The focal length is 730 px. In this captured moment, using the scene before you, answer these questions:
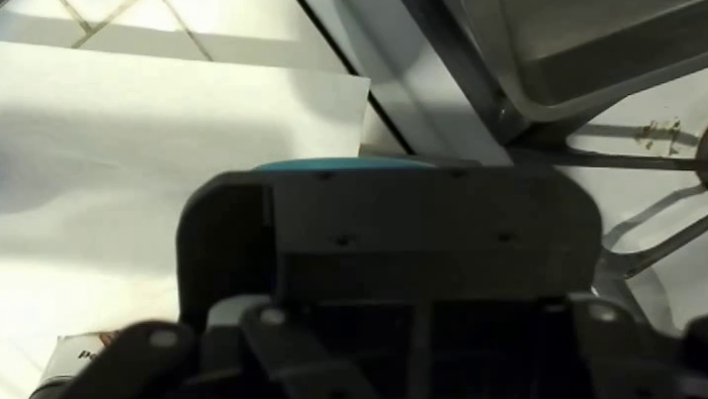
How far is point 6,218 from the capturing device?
0.39 m

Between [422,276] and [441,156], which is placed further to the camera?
[441,156]

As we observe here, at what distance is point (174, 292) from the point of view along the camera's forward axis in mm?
417

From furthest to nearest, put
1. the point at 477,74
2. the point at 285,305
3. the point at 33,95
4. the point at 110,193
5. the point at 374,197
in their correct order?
the point at 477,74
the point at 110,193
the point at 33,95
the point at 374,197
the point at 285,305

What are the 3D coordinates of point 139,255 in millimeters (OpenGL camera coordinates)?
(-123, -33, -406)

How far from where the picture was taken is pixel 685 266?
52.7cm

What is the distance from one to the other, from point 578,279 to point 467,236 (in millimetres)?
22

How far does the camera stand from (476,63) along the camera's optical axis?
1.469 ft

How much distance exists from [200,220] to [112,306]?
11.27 inches

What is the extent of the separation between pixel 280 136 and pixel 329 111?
0.03m

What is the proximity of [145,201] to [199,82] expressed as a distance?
75 mm

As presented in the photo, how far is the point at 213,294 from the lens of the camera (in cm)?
16.8

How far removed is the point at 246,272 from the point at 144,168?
0.786ft

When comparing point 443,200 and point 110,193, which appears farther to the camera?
point 110,193

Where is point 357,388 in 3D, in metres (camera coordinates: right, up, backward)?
(0.000, -0.026, -0.099)

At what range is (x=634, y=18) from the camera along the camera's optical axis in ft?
1.38

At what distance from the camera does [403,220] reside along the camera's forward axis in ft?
0.47

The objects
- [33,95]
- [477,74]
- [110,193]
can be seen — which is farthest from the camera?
[477,74]

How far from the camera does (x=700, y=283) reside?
534 mm

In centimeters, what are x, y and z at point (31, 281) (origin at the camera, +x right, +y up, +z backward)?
(-18.9, -4.8, -40.7)

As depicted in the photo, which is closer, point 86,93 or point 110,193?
point 86,93

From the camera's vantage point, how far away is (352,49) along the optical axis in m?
0.43

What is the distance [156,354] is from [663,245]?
461mm
